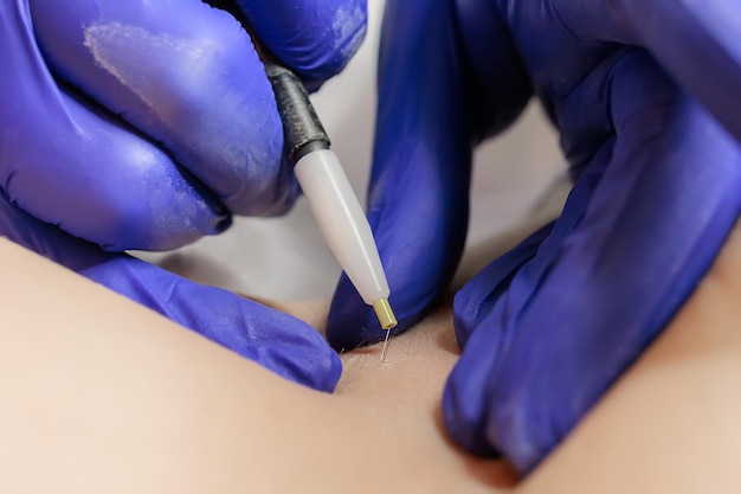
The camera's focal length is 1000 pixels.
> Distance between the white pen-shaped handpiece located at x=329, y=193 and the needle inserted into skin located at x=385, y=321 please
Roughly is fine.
Around 1 inch
